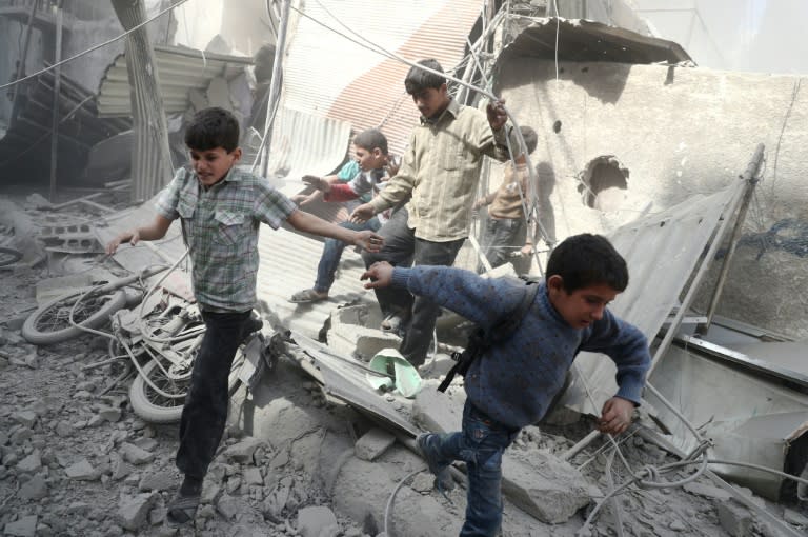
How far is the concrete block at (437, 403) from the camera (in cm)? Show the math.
Opposite edges: (436, 379), (436, 432)
Physical span ~ 29.0 cm
Span in pixels = 432 - 379 = 53 px
Focal length ~ 510 px
Depth = focal length * physical span / span in pixels = 510 * 29.0 / 53 = 279.1 cm
